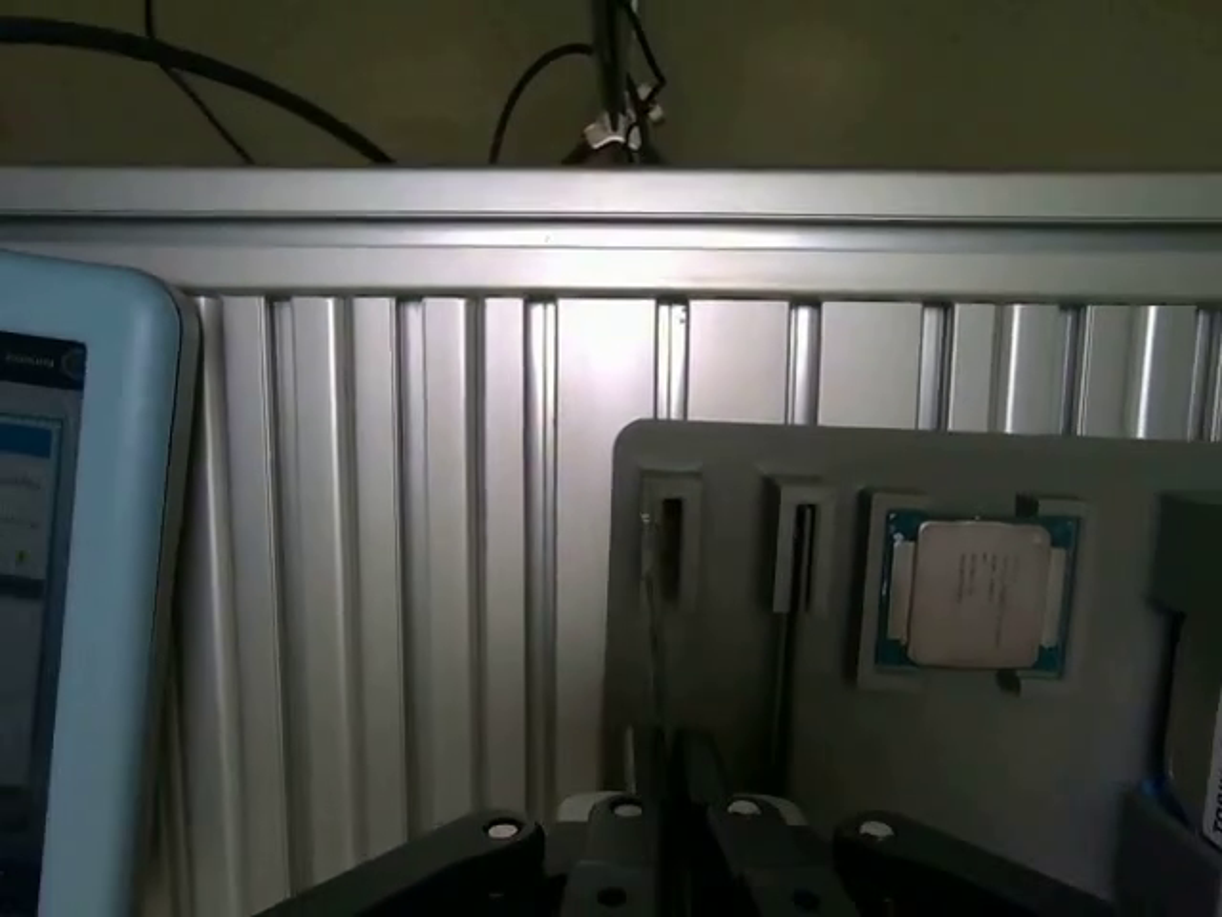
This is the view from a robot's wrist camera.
In a copy of this image mirrored left-to-right, is the square silver processor chip at pixel x=982, y=572 to the left or right of the light-blue tablet?
A) left B) right
=> A)
If the square silver processor chip at pixel x=982, y=572 were moved to the other side of the light-blue tablet, which way would it travel in the picture, right or left?
A) right B) left
=> B)
